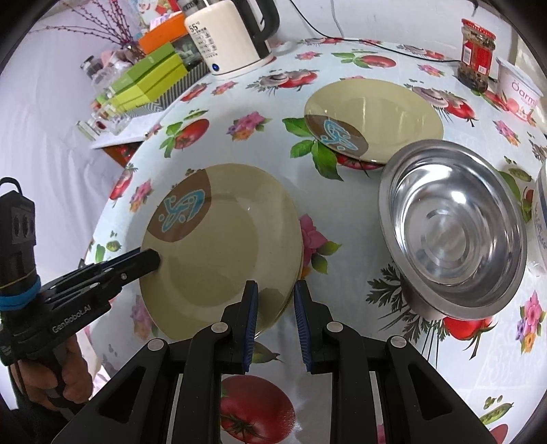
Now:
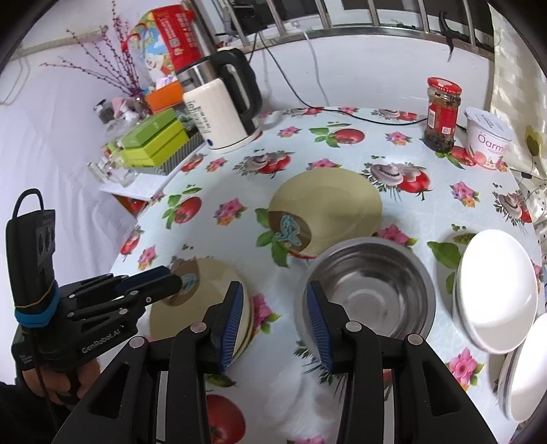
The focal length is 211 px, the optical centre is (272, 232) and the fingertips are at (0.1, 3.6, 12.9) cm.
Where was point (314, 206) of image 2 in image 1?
[360, 114]
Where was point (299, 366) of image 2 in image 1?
[375, 320]
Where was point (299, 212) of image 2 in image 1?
[344, 118]
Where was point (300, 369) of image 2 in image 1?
[376, 323]
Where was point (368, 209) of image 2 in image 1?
[425, 121]
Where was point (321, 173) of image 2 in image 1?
[361, 83]
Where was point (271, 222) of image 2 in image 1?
[311, 126]
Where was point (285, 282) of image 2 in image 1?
[342, 199]
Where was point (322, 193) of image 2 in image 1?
[366, 102]
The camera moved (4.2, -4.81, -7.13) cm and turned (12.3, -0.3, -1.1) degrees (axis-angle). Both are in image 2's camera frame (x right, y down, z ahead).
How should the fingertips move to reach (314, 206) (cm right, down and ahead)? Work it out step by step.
Match in image 1: (360, 114)
Lens distortion: too large to triangulate
Depth: about 28.2 cm
Right of the camera = (x - centre x) * depth / focal length = (314 - 272) * 28.2 / 211 = 5.6 cm
Down from the camera = (y - centre y) * depth / focal length = (206 - 232) * 28.2 / 211 = -3.5 cm
From the fingertips = (right, down, depth) - fingertips = (5.6, -3.5, 28.2) - (0.1, 3.6, 12.9) = (5.5, -7.1, 15.3) cm
Is that point where the fingertips would close? no
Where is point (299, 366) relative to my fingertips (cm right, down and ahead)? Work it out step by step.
Match in image 1: (375, 320)
Lens distortion: too large to triangulate
Depth: about 17.6 cm
Right of the camera: about 2.6 cm
Down from the camera: about 13.2 cm
From the fingertips = (right, down, depth) - fingertips = (2.6, 13.2, 17.6) - (0.1, 3.6, 12.9) = (2.5, 9.6, 4.7) cm
Is that point where the fingertips would close? no
